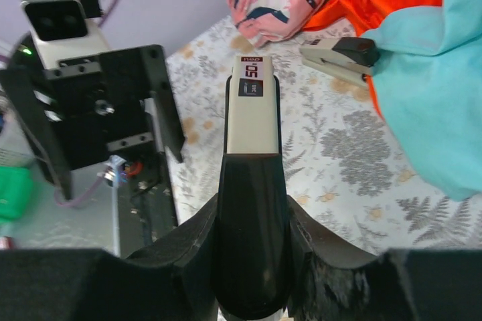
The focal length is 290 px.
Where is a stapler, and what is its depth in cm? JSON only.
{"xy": [343, 57], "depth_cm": 41.3}
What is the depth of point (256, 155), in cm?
12.9
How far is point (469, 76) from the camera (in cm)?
29.9
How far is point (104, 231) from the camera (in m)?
0.539
